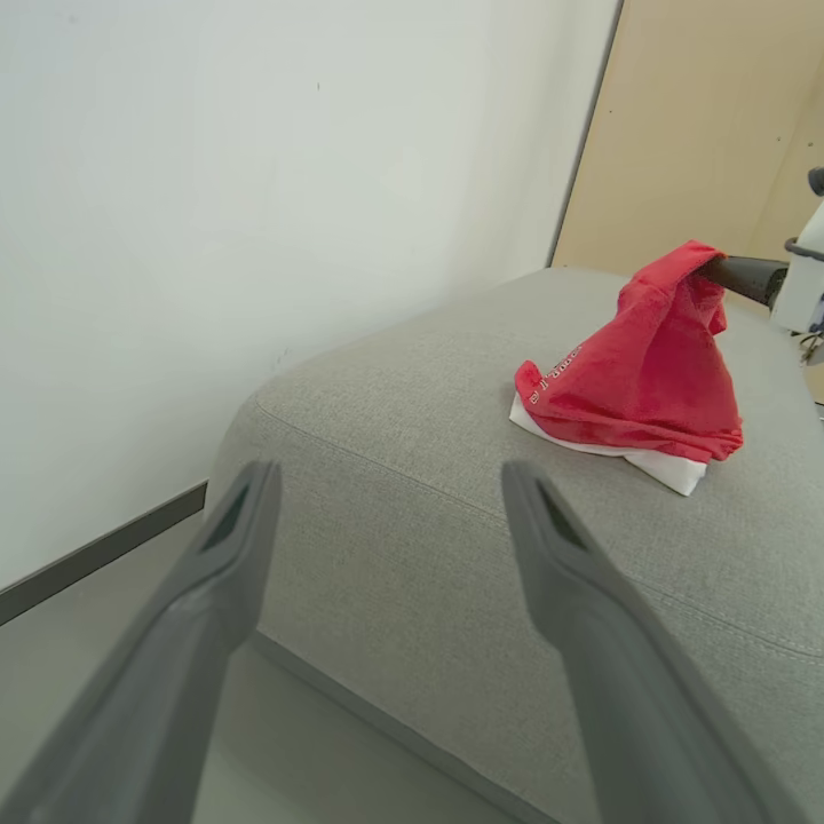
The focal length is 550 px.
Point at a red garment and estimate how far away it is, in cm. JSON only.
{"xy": [634, 393], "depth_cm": 39.8}
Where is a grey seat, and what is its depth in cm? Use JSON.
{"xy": [395, 622], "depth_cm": 44.7}
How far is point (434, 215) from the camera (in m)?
1.134
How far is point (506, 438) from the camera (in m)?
0.461
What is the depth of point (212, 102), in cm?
62.4
